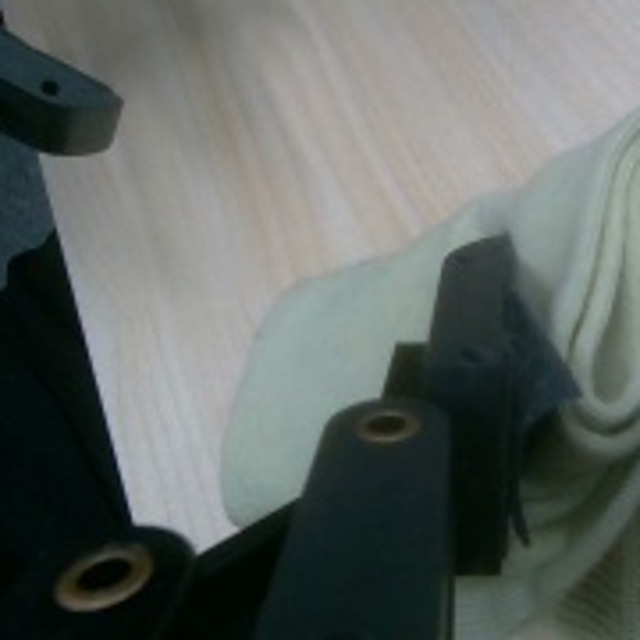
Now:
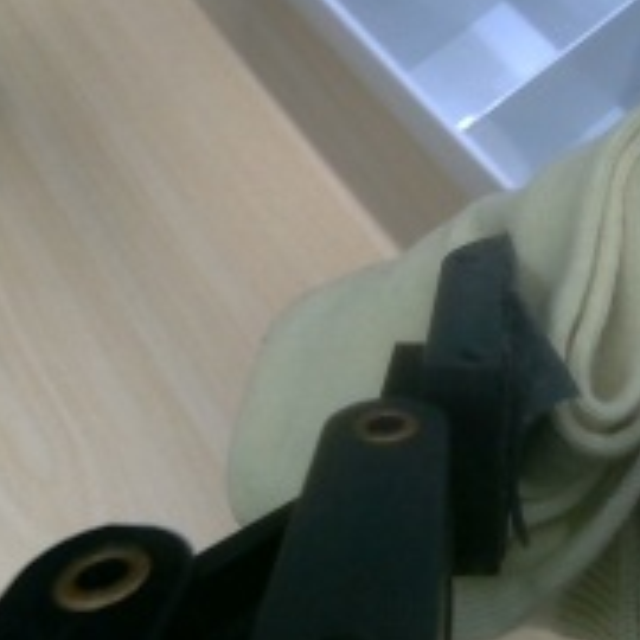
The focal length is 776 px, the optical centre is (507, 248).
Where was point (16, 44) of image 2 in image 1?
out of view
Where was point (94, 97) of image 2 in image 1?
out of view
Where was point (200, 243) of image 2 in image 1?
out of view
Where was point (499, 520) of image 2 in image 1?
on the gripper
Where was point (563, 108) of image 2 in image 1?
out of view
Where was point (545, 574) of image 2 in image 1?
on the gripper
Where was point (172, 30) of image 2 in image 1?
out of view
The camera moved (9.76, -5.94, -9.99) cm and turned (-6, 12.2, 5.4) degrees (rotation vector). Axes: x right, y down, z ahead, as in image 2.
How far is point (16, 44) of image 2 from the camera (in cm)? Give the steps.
Match in image 1: out of view, so can't triangulate
Estimated depth ~ 30.5 cm
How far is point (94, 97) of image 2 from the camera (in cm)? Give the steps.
Match in image 1: out of view, so can't triangulate
Estimated depth ~ 29.3 cm
